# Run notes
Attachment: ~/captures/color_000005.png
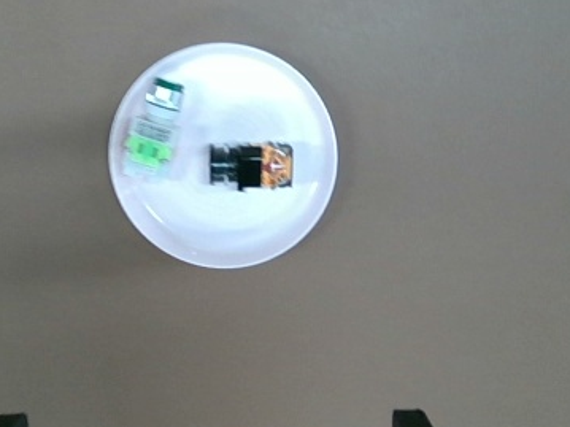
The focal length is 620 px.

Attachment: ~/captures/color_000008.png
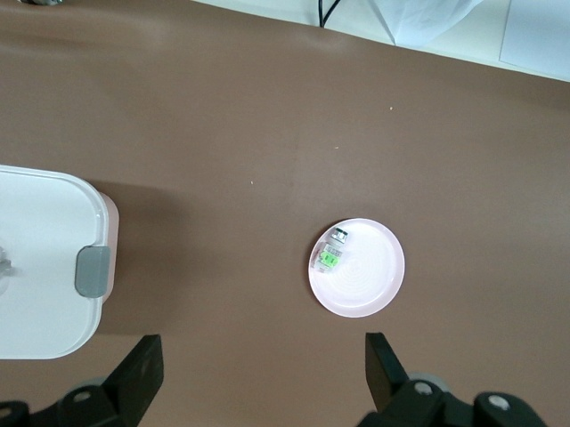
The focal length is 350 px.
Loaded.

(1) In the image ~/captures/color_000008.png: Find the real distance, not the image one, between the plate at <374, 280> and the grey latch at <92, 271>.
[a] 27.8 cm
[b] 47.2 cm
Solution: [b] 47.2 cm
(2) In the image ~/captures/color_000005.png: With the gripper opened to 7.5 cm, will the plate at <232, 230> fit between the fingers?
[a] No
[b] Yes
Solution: [a] No
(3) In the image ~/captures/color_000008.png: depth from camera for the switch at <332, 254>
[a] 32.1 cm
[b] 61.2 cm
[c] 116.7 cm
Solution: [b] 61.2 cm
